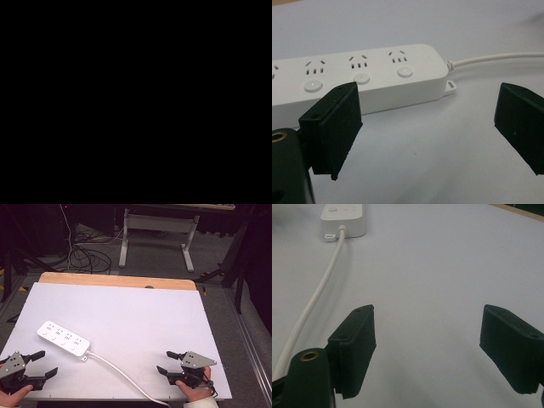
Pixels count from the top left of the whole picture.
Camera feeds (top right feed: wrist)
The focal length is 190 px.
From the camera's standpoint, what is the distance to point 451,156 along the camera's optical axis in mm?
156

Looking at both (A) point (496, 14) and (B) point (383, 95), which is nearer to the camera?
(B) point (383, 95)

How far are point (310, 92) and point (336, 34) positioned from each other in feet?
0.575

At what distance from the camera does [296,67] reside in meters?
0.185

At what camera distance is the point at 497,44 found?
29.4 centimetres

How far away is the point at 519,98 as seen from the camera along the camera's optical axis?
8.4 centimetres

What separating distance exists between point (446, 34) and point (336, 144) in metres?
0.285

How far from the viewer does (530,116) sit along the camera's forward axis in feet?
0.258

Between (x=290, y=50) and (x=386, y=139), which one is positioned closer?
(x=386, y=139)

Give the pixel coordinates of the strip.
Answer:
(341, 80)

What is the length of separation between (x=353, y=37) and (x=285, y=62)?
0.127 m

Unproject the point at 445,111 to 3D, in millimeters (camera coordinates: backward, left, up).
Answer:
(-192, -39, -10)

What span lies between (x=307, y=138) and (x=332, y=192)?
0.082 m

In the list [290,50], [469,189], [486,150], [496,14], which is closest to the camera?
[469,189]

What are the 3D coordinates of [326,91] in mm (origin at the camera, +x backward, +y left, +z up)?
(-164, 71, 9)

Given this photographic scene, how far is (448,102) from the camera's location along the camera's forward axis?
201 mm

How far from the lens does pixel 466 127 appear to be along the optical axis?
0.178 m

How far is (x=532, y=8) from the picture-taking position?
42.5cm

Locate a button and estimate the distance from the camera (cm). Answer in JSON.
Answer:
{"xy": [313, 86], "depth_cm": 16.4}
